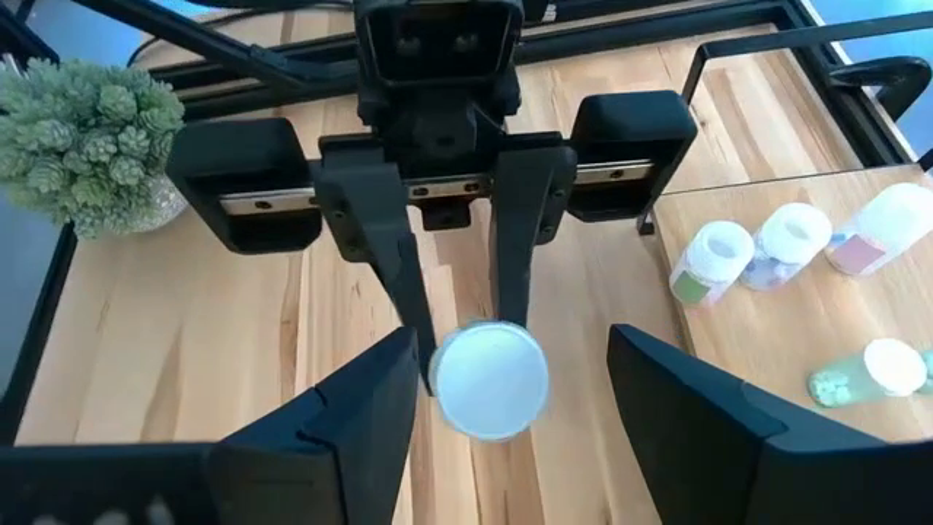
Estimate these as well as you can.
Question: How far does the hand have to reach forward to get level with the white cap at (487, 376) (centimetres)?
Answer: 0.7 cm

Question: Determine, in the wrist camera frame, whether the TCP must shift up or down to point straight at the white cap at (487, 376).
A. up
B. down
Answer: B. down

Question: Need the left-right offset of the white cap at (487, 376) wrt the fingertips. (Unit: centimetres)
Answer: left 0.8 cm

